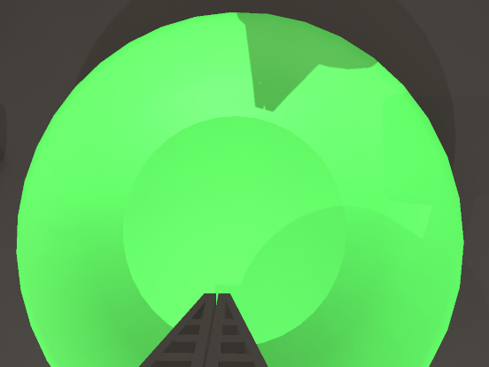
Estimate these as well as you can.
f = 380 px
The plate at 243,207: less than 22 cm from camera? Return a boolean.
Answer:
true
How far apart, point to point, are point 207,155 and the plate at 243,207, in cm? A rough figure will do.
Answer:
3 cm
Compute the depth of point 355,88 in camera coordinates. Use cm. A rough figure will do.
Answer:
14 cm
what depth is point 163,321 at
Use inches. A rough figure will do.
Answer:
6 in
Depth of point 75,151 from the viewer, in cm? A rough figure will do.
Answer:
16 cm
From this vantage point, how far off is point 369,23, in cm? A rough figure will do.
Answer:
16 cm
